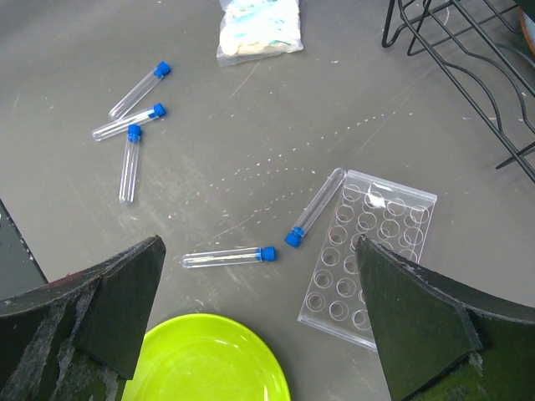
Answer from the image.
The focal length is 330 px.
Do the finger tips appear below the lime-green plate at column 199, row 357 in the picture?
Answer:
nope
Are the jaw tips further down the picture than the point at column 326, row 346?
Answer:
nope
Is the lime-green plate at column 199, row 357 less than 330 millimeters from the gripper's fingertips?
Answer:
yep
